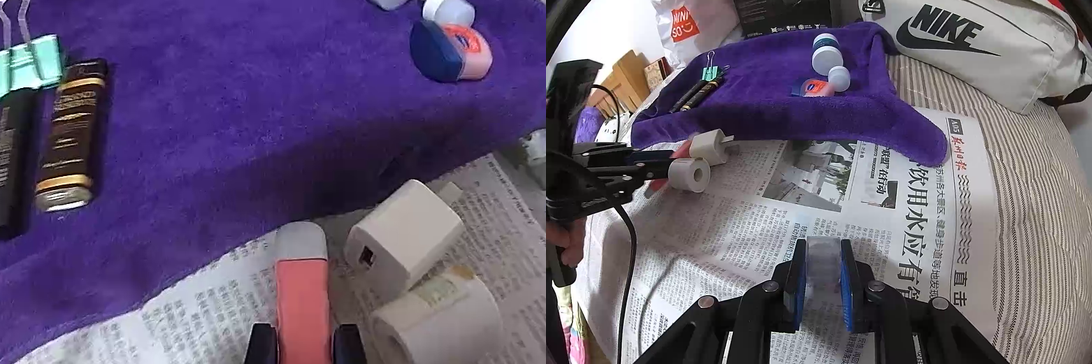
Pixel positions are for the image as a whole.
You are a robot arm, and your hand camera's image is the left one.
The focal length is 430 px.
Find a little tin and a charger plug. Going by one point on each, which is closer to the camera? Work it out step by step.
Little tin: pixel (448, 51), depth: about 17.9 cm
Charger plug: pixel (404, 241), depth: about 12.6 cm
Depths: 12.6 < 17.9
Closer: charger plug
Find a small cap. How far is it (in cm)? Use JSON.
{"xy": [448, 8], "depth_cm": 19.8}
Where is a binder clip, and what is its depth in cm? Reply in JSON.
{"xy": [18, 73], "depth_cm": 17.1}
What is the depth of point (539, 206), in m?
0.168
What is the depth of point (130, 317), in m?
0.136
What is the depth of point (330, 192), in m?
0.138
